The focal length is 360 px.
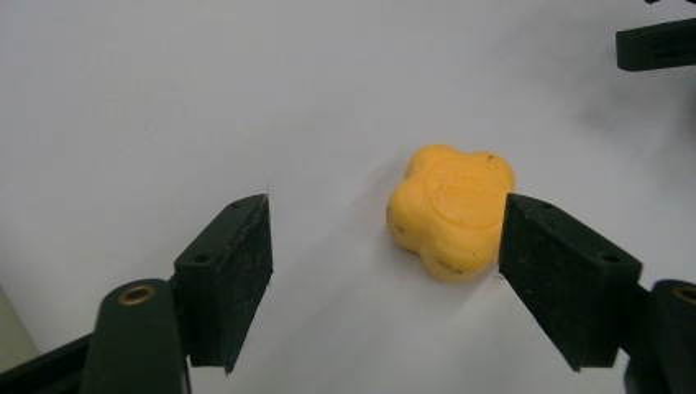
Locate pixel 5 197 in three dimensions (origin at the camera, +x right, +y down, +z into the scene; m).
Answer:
(-0.178, 0.000, 0.184)

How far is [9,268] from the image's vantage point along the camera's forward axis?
16.5 centimetres

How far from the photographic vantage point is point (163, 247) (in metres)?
0.173

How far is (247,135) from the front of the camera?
21.2 cm

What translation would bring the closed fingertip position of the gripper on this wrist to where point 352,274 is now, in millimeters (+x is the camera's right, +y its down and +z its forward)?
(-8, 29, 55)

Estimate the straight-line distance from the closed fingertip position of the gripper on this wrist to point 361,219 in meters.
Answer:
0.071

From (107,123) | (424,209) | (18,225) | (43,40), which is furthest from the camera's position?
(43,40)

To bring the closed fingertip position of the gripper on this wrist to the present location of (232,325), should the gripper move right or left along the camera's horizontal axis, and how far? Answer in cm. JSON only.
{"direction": "left", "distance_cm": 3.4}

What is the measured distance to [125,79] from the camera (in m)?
0.235

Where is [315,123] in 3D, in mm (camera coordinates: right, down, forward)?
(-20, -45, 219)

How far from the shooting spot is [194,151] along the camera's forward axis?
204 mm

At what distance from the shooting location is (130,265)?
0.167 metres

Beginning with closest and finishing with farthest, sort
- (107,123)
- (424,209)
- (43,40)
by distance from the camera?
(424,209)
(107,123)
(43,40)

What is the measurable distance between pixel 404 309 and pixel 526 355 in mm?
55

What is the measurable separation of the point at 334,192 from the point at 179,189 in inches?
3.26

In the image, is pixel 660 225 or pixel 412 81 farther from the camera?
pixel 412 81

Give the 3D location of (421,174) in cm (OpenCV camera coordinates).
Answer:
(3.3, -1.0, 16.2)

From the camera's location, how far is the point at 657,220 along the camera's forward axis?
192 millimetres

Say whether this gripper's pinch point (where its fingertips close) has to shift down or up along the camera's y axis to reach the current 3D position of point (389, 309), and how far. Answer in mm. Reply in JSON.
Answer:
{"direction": "down", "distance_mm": 43}

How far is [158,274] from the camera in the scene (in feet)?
0.542

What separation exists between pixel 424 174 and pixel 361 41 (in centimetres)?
14.9

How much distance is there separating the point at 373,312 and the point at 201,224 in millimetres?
96

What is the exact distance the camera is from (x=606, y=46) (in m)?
0.273

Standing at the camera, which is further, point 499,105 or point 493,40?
point 493,40

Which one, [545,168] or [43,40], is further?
[43,40]

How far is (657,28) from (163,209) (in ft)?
0.930

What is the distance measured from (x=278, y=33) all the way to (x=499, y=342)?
0.247m
